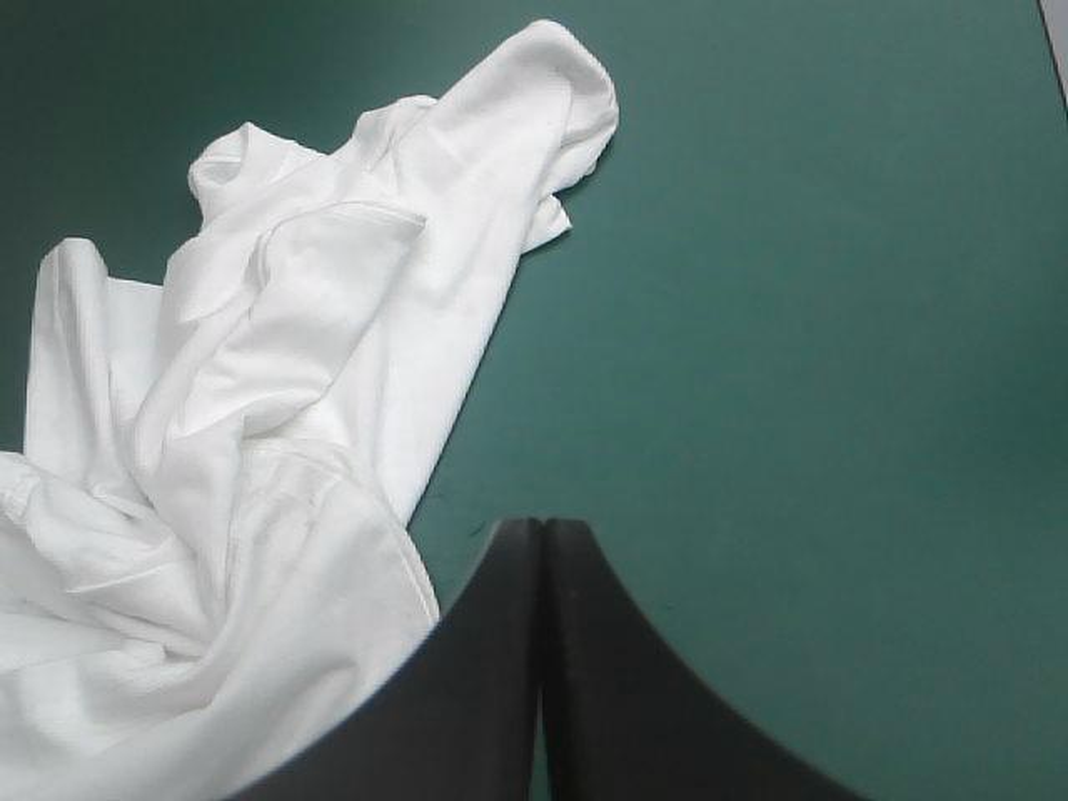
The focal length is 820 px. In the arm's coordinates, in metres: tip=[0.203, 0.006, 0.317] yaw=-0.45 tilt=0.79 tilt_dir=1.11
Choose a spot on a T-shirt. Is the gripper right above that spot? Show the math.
T-shirt: at (251, 419)
Where the gripper would land: (521, 681)
Gap right in the picture: about -0.122 m
Gap up in the picture: about 0.103 m
Picture right, in the arm's axes = (cos(yaw), sin(yaw)) = (cos(-0.45), sin(-0.45)) = (0.900, -0.435)
Picture up, in the arm's axes = (-sin(yaw), cos(yaw)) = (0.435, 0.900)
Move = gap right * picture right + gap up * picture up = -0.122 * (0.900, -0.435) + 0.103 * (0.435, 0.900) = (-0.065, 0.146) m
Goal = tip + move = (0.203, 0.006) + (-0.065, 0.146) = (0.138, 0.152) m
Distance to move = sqrt((-0.065)^2 + 0.146^2) = 0.160 m
Lined up (within 0.02 m)? 0.160 >= 0.02, so no
